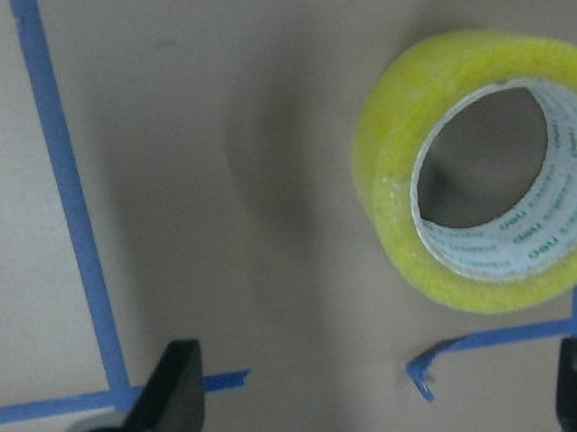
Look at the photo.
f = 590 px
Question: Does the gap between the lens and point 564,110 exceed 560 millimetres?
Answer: no

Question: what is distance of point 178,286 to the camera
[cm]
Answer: around 28.0 centimetres

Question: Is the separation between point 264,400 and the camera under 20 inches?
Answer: yes

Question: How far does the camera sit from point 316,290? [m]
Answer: around 0.286 metres

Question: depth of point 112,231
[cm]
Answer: around 26.8 centimetres

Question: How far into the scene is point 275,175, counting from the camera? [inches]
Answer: around 10.4 inches

